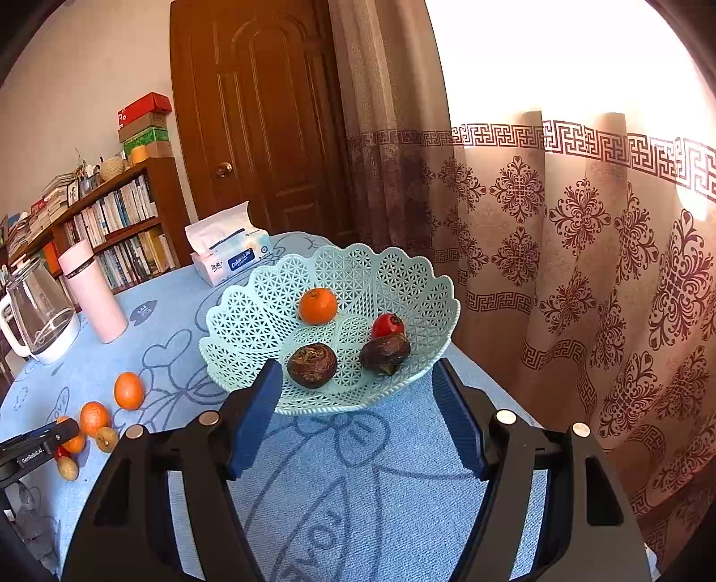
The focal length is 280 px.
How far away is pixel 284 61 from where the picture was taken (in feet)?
2.96

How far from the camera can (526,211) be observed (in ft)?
1.65

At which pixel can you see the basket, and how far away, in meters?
(251, 313), 0.267 meters

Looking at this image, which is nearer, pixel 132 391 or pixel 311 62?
pixel 132 391

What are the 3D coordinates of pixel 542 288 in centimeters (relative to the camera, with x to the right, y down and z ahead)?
(31.9, -0.8, 39.2)

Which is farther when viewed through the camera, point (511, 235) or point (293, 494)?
point (511, 235)

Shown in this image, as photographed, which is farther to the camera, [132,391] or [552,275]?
[552,275]

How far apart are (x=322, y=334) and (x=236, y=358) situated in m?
0.09

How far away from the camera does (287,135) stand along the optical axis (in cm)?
109.1

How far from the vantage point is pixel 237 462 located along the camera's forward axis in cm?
6.4

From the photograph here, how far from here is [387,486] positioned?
13.5 centimetres

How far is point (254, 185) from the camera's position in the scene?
1.17 metres

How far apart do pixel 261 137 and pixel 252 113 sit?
13.5cm

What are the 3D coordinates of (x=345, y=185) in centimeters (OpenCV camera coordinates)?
(-4.8, -51.6, 124.9)

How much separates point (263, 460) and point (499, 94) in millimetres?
691

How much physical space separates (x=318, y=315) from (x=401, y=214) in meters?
0.70

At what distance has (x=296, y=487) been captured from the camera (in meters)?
0.14

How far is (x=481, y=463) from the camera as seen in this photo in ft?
0.20
